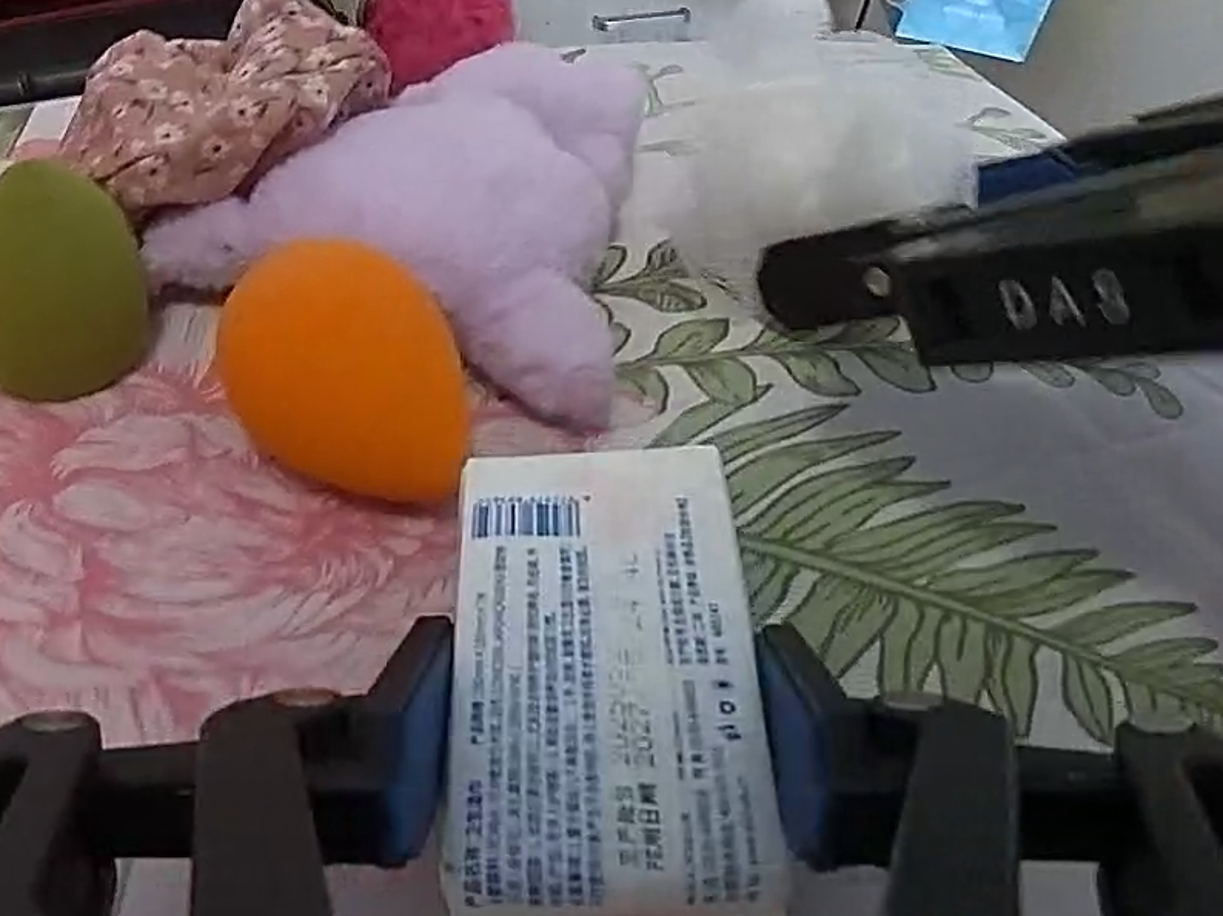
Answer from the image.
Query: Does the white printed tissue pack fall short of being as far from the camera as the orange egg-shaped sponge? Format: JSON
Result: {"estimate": "yes"}
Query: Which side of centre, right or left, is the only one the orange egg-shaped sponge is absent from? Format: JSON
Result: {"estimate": "right"}
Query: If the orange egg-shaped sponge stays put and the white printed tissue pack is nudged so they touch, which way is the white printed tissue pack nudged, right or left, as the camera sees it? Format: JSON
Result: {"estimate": "left"}
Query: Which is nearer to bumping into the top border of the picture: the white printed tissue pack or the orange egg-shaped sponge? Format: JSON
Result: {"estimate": "the orange egg-shaped sponge"}
